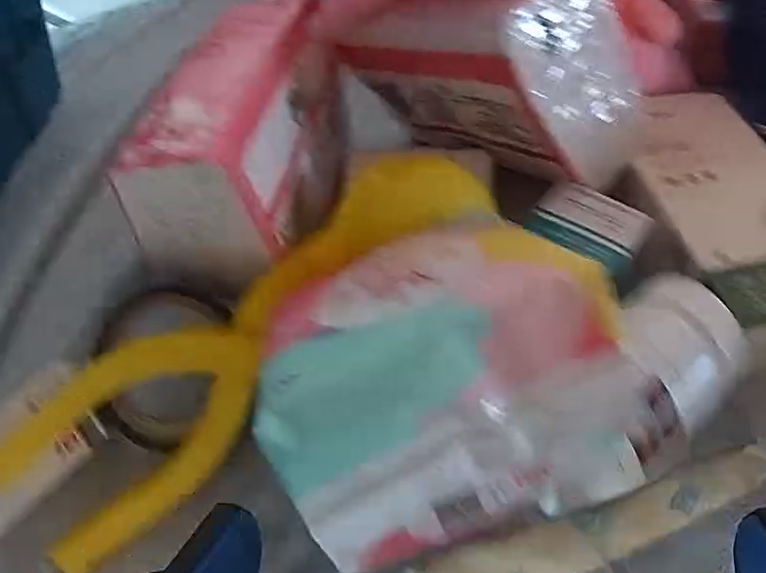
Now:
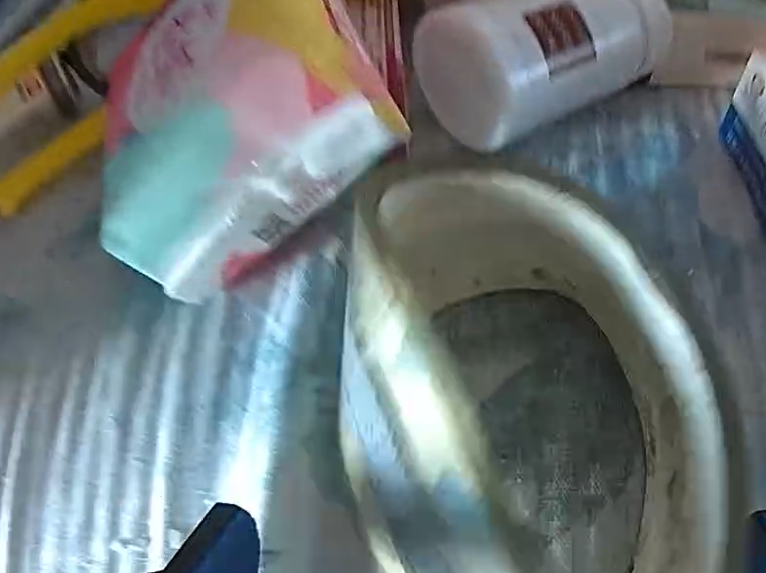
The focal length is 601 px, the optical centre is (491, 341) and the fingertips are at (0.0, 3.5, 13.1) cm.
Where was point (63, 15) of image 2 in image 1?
[89, 372]
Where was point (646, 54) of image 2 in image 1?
[724, 389]
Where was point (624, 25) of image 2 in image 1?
[702, 365]
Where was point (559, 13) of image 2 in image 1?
[651, 404]
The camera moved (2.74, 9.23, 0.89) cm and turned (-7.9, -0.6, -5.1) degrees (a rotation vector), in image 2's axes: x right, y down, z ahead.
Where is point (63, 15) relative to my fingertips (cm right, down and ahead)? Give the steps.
Match in image 1: (89, 372)
Lens distortion: too large to triangulate
Depth ≈ 14.7 cm
Right of the camera ≈ -15.0 cm
Down from the camera ≈ -11.5 cm
From the fingertips = (right, down, depth) - fingertips = (-15.0, -11.5, 14.7) - (0.0, 3.5, 13.1) = (-15.0, -15.0, 1.6) cm
Between the fingers? no
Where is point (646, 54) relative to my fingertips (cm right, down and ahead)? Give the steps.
Match in image 1: (724, 389)
Lens distortion: too large to triangulate
Depth ≈ 18.0 cm
Right of the camera ≈ 5.2 cm
Down from the camera ≈ -9.7 cm
From the fingertips = (right, down, depth) - fingertips = (5.2, -9.7, 18.0) - (0.0, 3.5, 13.1) = (5.2, -13.2, 4.9) cm
Between the fingers? no
